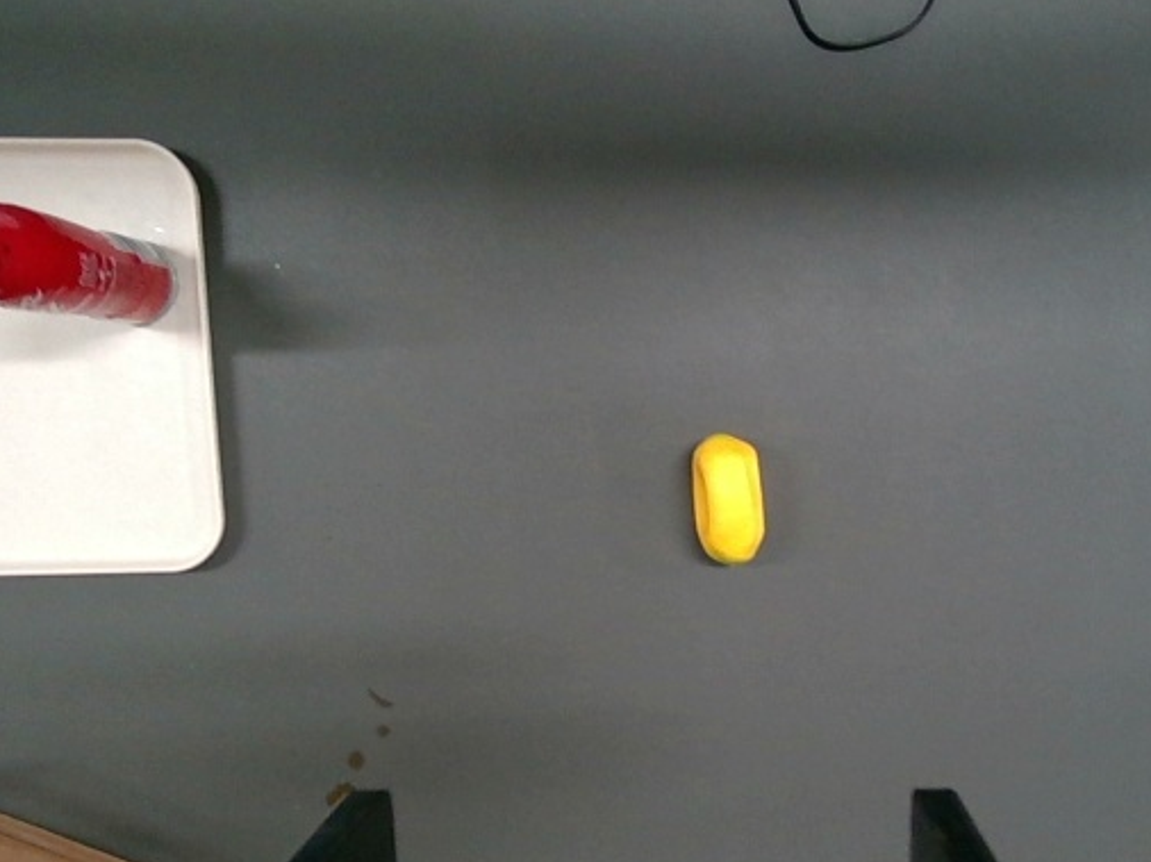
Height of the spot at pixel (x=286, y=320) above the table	0.00 m
